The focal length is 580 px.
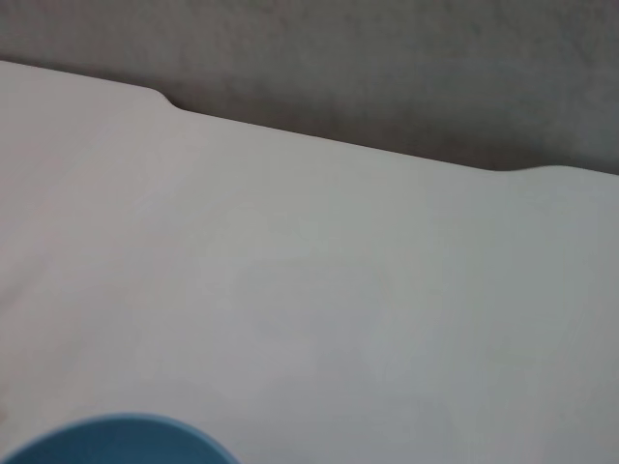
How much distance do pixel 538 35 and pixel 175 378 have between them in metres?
0.336

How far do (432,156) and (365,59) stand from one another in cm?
10.7

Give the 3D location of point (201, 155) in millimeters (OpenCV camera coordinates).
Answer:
(-102, -70, 523)

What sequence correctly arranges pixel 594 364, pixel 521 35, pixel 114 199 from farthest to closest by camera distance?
pixel 114 199
pixel 521 35
pixel 594 364

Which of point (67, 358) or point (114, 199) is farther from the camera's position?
point (114, 199)

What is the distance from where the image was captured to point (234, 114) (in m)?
0.598

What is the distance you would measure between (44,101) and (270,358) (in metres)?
0.415

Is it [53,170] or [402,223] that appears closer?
[402,223]

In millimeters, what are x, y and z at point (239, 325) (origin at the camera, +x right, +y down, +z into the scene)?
(-50, 60, 385)

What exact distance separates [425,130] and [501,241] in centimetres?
14.1

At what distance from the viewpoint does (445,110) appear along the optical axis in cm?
49.0

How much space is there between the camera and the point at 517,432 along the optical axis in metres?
0.316

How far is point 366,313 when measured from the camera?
381mm

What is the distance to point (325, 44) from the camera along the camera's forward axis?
0.494 metres

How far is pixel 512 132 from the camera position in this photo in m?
0.478

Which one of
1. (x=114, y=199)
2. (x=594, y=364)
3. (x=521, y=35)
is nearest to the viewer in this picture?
(x=594, y=364)

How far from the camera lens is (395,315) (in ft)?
1.242

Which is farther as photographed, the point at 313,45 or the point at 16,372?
the point at 313,45

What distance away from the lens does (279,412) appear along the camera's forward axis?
1.109 ft

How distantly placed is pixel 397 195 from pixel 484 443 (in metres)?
0.204

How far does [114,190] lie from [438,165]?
27.2 cm

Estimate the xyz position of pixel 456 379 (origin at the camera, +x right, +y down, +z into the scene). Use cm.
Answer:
(8.2, 8.5, 34.2)

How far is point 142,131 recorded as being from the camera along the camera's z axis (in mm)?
557
